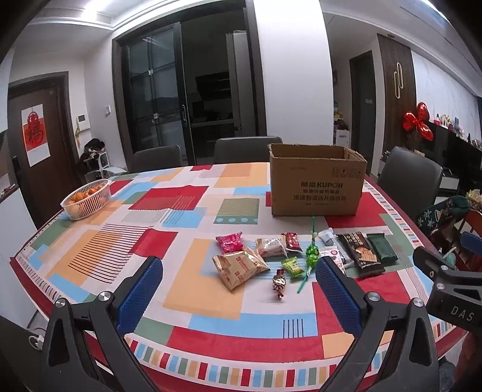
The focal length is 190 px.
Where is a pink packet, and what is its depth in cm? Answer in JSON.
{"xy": [230, 242], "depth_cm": 34.5}
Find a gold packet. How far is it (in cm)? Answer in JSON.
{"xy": [239, 266], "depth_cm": 28.8}
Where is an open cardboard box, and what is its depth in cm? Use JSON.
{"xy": [316, 188], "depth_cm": 39.6}
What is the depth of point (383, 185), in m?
0.76
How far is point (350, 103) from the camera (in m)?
2.71
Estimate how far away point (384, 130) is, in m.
1.82
